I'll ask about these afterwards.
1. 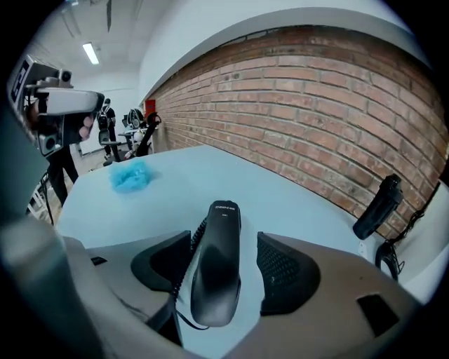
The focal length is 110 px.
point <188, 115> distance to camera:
850 millimetres
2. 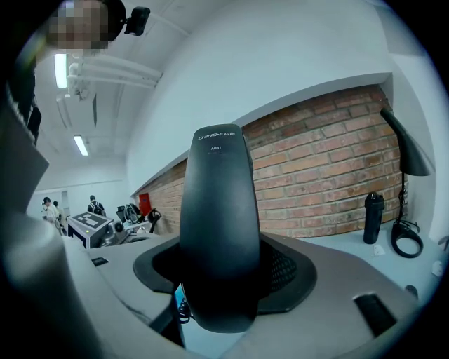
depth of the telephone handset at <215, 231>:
69 millimetres
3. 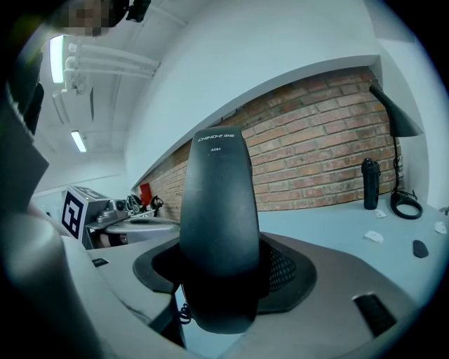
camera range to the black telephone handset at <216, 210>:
73 millimetres
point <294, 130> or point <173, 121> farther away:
point <173, 121>
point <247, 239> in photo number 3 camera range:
66 millimetres
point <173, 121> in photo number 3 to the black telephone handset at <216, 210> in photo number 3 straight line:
999 millimetres
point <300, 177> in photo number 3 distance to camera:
485 millimetres
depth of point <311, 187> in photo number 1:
360 millimetres
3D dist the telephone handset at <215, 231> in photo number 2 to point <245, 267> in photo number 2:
35 millimetres
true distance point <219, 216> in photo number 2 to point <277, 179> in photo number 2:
518 millimetres
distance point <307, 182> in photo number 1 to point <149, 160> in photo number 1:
703 millimetres
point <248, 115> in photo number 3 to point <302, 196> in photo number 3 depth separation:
97 millimetres
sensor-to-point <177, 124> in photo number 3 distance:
786 millimetres
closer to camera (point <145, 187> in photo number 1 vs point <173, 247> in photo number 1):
point <173, 247> in photo number 1
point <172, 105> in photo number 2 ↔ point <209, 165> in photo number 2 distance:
1053 millimetres
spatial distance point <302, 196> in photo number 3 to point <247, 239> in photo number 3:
587 millimetres
